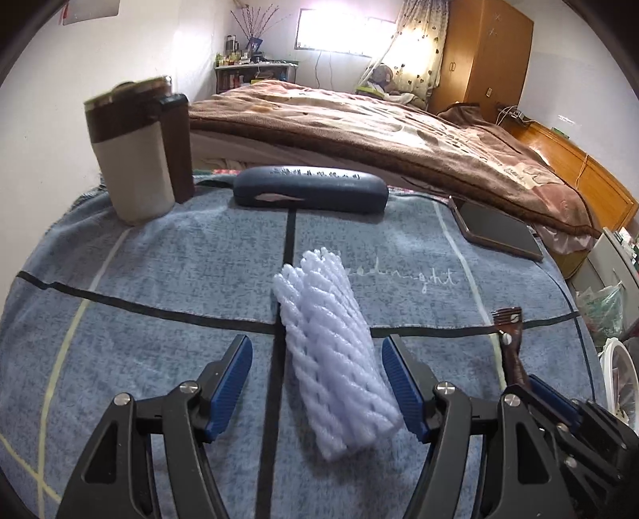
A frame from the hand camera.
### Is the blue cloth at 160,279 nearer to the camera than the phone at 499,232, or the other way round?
The blue cloth.

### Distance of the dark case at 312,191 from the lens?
~21.1cm.

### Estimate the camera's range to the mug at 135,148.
~13.3cm.

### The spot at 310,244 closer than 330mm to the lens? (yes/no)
Yes.

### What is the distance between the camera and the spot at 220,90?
~171.0cm.

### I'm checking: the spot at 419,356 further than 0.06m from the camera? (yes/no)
Yes.

